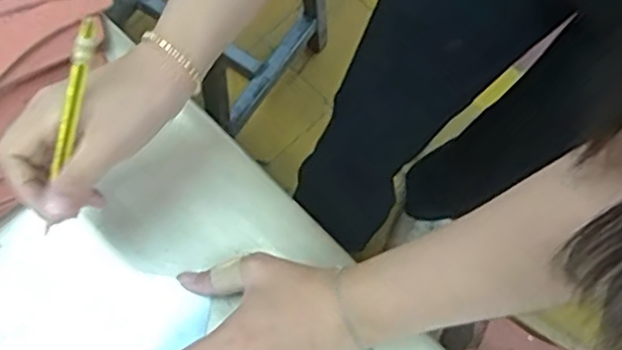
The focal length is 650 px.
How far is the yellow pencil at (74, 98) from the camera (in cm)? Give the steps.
Edge pixels: (92, 17), (54, 179)
Actual span across the line of sight ≈ 9.4 cm
Apparent span = √((92 - 54)² + (179 - 17)²) = 166 px
Depth = focal length · actual span / apparent span = 650 · 9.4 / 166 = 36.8 cm
